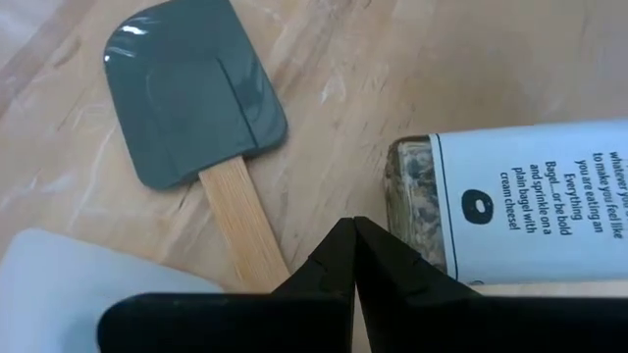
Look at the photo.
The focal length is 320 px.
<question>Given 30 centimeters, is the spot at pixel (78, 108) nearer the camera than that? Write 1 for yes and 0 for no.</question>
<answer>1</answer>
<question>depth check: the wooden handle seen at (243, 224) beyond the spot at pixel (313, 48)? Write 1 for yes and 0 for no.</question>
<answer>0</answer>
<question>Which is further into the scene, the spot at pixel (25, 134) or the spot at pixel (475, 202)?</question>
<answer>My answer is the spot at pixel (25, 134).</answer>
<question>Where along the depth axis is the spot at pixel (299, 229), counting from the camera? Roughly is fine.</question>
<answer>Maybe 13 centimeters.</answer>
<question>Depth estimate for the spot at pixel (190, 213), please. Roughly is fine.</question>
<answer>It's 13 centimeters away.</answer>
